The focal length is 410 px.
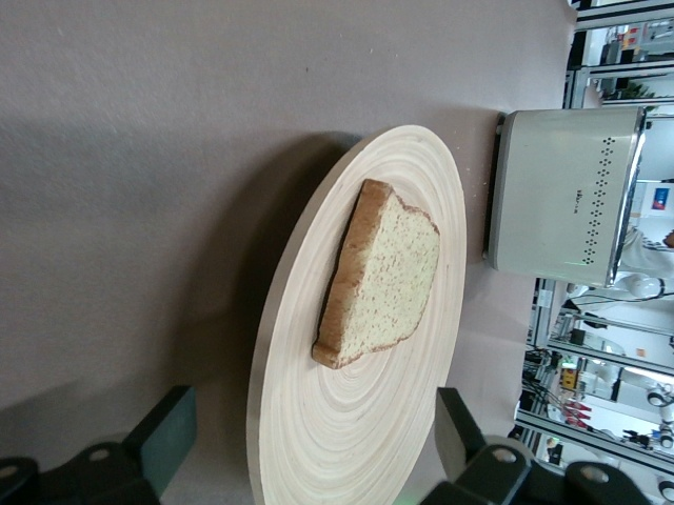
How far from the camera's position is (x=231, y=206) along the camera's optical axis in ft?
0.67

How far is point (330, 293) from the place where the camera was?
25.0 centimetres

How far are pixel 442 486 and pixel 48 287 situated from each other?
14.0 cm

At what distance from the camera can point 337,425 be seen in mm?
291

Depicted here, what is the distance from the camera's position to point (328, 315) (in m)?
0.25

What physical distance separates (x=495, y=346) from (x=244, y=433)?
71.8cm

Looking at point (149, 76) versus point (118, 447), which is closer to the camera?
point (118, 447)

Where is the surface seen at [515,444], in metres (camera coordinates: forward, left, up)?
(0.123, -0.053, -0.057)

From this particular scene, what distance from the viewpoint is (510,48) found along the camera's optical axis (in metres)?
0.59

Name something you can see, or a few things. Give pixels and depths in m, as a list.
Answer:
- plate (348, 421): 0.304 m
- toast (379, 279): 0.270 m

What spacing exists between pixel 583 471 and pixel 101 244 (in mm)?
168

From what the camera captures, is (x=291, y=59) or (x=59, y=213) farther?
(x=291, y=59)

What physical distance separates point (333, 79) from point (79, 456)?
232mm

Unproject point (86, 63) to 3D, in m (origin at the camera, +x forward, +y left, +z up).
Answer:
(0.140, 0.088, 0.067)

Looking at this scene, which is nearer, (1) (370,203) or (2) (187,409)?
(2) (187,409)

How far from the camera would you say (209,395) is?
0.21m

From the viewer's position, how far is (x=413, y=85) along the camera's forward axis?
13.79 inches

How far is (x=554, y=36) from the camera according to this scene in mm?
871
